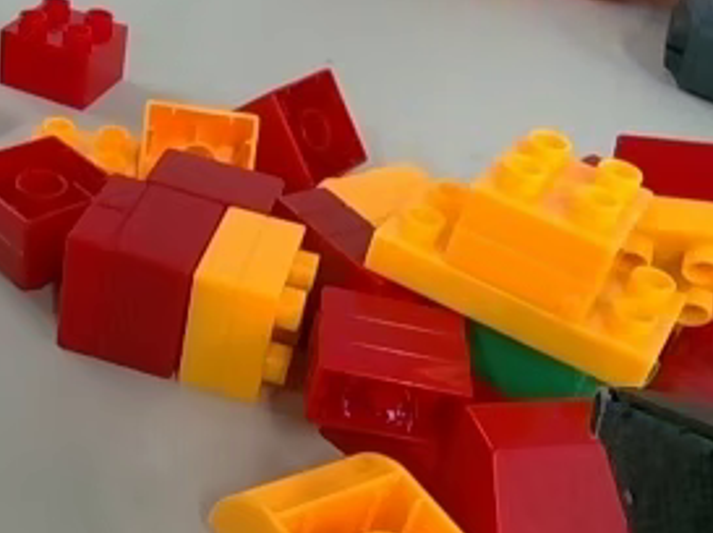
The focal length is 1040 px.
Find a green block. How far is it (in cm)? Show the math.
Pixel: (523, 374)
Opposite edges: (470, 348), (571, 397)
Size in the image = √((571 − 470)² + (397 − 348)²) = 112 px
Actual size ≈ 2.2 cm
Depth = focal length × actual size ÷ size in the image = 1040 × 2.2 ÷ 112 = 20.4 cm
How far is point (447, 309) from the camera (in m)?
0.21
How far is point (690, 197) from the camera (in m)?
0.22
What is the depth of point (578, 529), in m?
0.18
